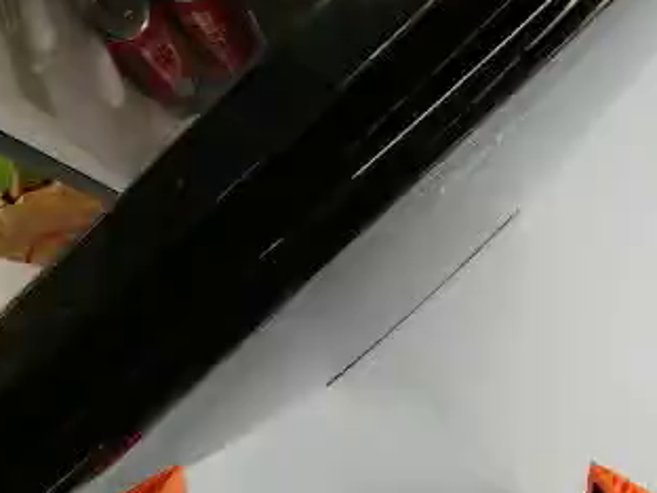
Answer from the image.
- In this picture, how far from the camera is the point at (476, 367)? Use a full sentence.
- The camera is separated from the point at (476, 367) by 86 cm.
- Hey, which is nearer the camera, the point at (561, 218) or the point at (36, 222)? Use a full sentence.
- The point at (561, 218) and the point at (36, 222) differ in depth, and the closer of them is the point at (36, 222).
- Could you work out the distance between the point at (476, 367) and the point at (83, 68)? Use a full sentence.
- The point at (476, 367) and the point at (83, 68) are 70 cm apart.
